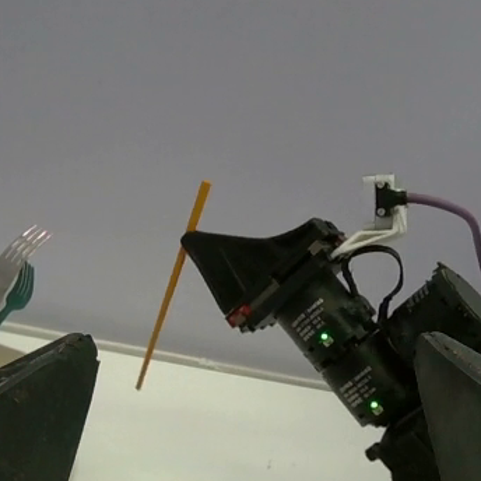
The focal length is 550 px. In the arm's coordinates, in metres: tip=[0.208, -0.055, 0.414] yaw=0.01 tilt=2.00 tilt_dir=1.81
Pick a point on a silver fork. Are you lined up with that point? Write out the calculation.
Silver fork: at (24, 246)
Going straight down, the gripper lands: below the picture
Error right in the picture ~ -0.158 m
Error up in the picture ~ 0.318 m
Picture right, in the arm's axes = (cos(yaw), sin(yaw)) = (cos(0.01), sin(0.01)) = (1.000, 0.010)
Picture up, in the arm's axes = (-sin(yaw), cos(yaw)) = (-0.010, 1.000)
Move = error right * picture right + error up * picture up = -0.158 * (1.000, 0.010) + 0.318 * (-0.010, 1.000) = (-0.161, 0.316) m
Goal = tip + move = (0.208, -0.055) + (-0.161, 0.316) = (0.047, 0.261) m
Distance to move = sqrt((-0.161)**2 + 0.316**2) = 0.355 m
Lined up (within 0.02 m)? 0.355 >= 0.02, so no
